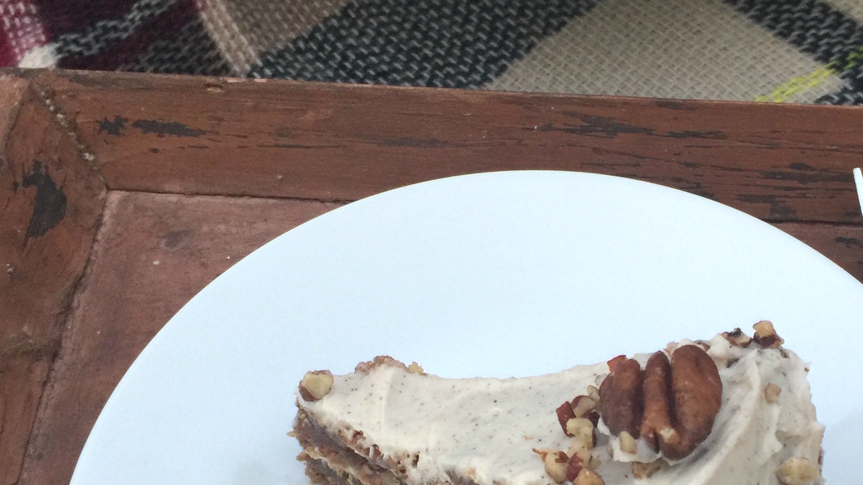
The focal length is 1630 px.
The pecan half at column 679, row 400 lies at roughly 31 cm from the camera.
